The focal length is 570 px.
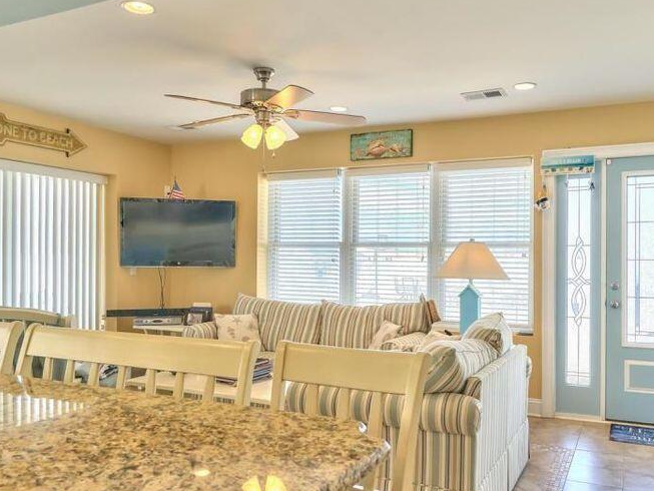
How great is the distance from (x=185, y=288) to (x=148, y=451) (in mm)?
5502

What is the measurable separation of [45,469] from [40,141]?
15.6 feet

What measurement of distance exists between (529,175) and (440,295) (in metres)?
1.28

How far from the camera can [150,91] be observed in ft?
13.9

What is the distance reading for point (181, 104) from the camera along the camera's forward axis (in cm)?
458

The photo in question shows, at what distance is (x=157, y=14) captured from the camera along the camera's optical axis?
288 cm

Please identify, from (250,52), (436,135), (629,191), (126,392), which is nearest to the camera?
(126,392)

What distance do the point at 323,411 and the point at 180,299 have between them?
13.2 feet

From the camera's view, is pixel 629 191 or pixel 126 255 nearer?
pixel 629 191

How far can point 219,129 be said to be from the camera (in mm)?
5511

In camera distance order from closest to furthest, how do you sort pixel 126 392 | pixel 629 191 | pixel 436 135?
pixel 126 392 → pixel 629 191 → pixel 436 135

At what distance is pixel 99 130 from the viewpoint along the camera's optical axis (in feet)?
17.9

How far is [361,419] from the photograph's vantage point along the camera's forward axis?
7.92 feet

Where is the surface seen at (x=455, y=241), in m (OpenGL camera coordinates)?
(1.13, 0.03, -4.97)

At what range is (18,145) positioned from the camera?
4777mm

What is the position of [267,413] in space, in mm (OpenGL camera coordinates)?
(-109, -312, -1065)

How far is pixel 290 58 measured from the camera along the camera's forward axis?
3439mm

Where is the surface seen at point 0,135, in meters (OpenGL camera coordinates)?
(-2.52, 0.85, -4.63)

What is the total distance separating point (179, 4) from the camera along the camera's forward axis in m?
2.76

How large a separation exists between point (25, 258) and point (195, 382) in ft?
7.61

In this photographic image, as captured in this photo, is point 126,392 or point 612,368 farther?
point 612,368

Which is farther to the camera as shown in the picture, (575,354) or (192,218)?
(192,218)

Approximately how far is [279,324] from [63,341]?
134 inches
